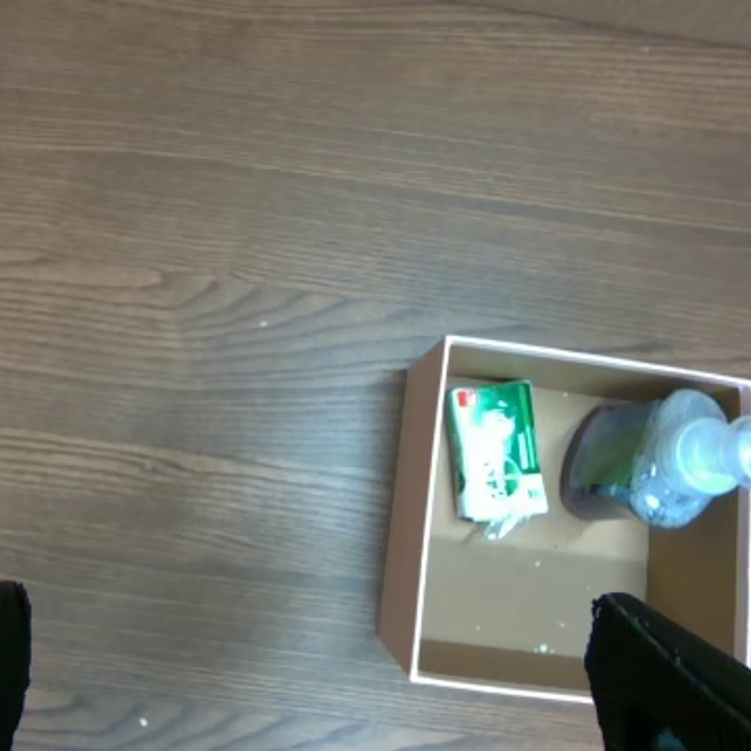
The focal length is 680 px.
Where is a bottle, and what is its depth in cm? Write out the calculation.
Position in the image: (660, 455)
Endpoints: (696, 391), (696, 516)
Size in pixels = 516 - 391 = 125 px
Actual size ~ 7.0 cm
Distance = focal length * actual size / size in pixels = 680 * 7.0 / 125 = 38.1 cm
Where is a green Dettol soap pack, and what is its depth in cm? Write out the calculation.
Position in the image: (493, 437)
Endpoints: (487, 385), (506, 532)
Size in pixels = sqrt((506 - 487)**2 + (532 - 385)**2) = 148 px
Actual size ~ 10.2 cm
Distance = focal length * actual size / size in pixels = 680 * 10.2 / 148 = 46.9 cm
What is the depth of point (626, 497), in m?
0.386
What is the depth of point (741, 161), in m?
0.527
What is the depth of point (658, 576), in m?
0.454
